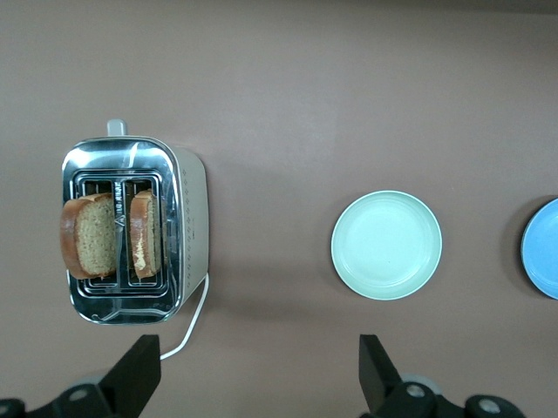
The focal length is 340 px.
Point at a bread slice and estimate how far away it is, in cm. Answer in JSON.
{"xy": [88, 215], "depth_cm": 41.1}
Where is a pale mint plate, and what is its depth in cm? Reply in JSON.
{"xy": [386, 239], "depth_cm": 61.8}
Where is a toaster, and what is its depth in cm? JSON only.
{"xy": [123, 165], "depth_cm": 42.7}
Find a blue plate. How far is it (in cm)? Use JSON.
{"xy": [539, 244], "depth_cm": 61.7}
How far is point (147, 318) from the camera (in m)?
0.45
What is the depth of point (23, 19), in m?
0.58
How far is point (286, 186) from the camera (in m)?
0.61
